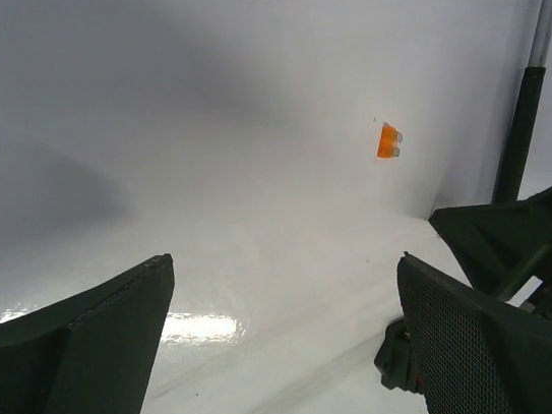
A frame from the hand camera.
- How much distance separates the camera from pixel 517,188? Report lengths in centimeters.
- Close to 33.1 centimeters.
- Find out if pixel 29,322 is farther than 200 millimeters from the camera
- no
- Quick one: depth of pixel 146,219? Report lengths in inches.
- Approximately 6.8 inches.
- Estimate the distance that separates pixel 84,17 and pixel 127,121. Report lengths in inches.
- It comes to 1.5 inches.
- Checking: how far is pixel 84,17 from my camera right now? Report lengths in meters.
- Estimated at 0.145 meters.
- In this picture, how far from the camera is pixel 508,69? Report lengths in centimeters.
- Close to 30.9 centimeters.
